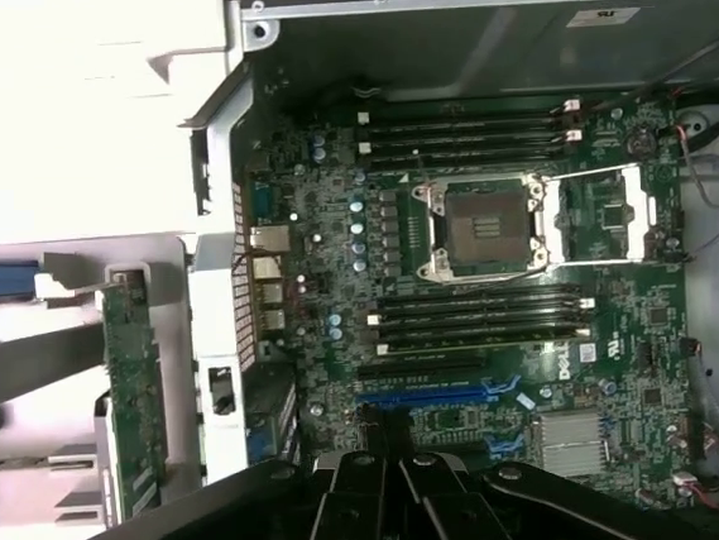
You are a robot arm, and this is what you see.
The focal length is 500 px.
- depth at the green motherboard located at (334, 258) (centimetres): 35.1
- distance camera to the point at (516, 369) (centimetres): 35.6
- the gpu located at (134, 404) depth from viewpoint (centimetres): 30.4
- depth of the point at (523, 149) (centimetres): 35.2
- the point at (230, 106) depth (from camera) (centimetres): 21.5
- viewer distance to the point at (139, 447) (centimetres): 31.0
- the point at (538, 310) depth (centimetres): 35.1
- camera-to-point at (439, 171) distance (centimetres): 35.2
